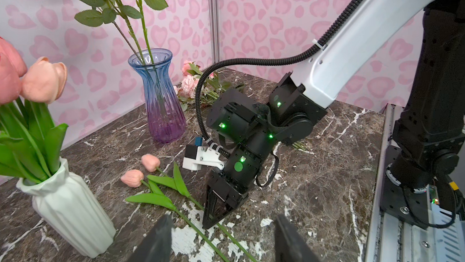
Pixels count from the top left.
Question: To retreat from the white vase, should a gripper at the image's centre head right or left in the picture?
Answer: right

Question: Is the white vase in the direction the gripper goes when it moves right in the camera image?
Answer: no

